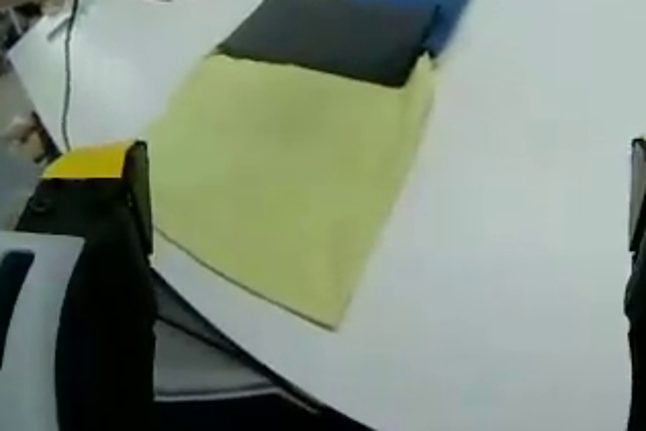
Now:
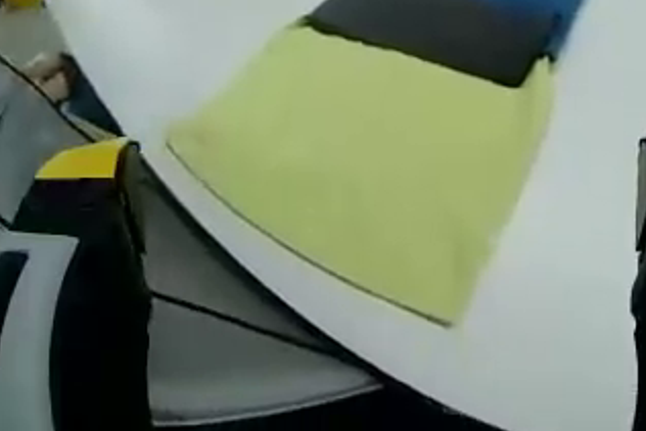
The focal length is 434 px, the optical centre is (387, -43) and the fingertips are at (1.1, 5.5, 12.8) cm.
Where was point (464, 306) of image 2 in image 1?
[345, 309]
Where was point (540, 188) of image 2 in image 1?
[417, 187]
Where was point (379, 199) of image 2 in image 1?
[273, 209]
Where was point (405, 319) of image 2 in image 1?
[296, 324]
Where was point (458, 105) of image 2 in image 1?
[345, 110]
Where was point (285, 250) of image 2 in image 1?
[199, 265]
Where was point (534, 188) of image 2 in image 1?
[411, 187]
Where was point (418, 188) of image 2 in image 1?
[305, 196]
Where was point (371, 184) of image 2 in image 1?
[266, 196]
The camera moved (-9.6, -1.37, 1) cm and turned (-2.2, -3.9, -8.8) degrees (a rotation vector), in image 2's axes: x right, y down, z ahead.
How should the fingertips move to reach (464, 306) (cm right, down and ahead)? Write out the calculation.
Same point in image 1: (345, 309)
Lens distortion: too large to triangulate
Depth by eye ≈ 20.6 cm
Right of the camera ≈ 4.9 cm
Down from the camera ≈ 22.3 cm
Offset = (right, down, depth) − fingertips = (4.9, 22.3, 20.6) − (1.1, 5.5, 12.8) = (3.8, 16.8, 7.8) cm
Would closing now pinch that exact spot? no
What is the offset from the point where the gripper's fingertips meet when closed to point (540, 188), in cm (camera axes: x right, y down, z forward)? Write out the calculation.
Same point in image 1: (417, 187)
Lens distortion: too large to triangulate
Depth by eye ≈ 27.0 cm
Right of the camera ≈ 11.2 cm
Down from the camera ≈ 17.0 cm
Offset = (right, down, depth) − fingertips = (11.2, 17.0, 27.0) − (1.1, 5.5, 12.8) = (10.1, 11.5, 14.2) cm
Would closing now pinch that exact spot? no
